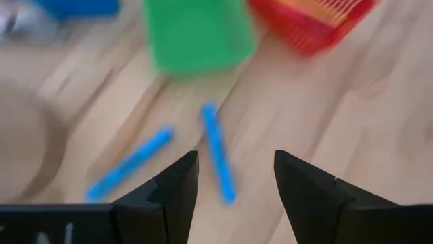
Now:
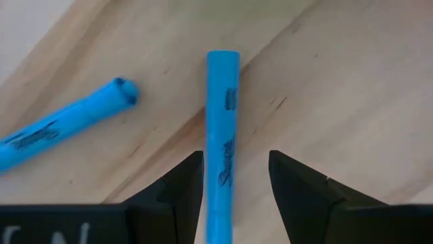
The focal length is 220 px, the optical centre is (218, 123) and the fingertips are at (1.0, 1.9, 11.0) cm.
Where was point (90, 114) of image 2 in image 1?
[153, 146]
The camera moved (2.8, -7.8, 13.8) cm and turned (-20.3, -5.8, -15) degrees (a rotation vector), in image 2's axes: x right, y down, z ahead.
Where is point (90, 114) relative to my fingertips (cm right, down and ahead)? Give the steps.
Match in image 1: (153, 146)
Lens distortion: small
Corrected for the turn = (153, 146) rotated by (20.3, 5.8, 15) degrees = (181, 53)
Shift in x = 181 - 90 = 91 px
Pixels from centre = 181 - 218 = -37 px
Depth = (focal length × move right - pixels from centre × move ahead) / shift = (220 × 2.8 - (-37) × 13.8) / 91 = (616 - (-510.6)) / 91 = 1126.6 / 91 = 12.4 cm
Right of the camera = (x - centre x) × depth / focal length = (90 - 218) × 12.4 / 220 = -7.2 cm
Down from the camera = (y - centre y) × depth / focal length = (114 - 123) × 12.4 / 220 = -0.5 cm
Offset = (right, down, depth) - fingertips = (-7.2, -0.5, 12.4) - (1.0, 1.9, 11.0) = (-8.2, -2.4, 1.4) cm
Between the fingers? no
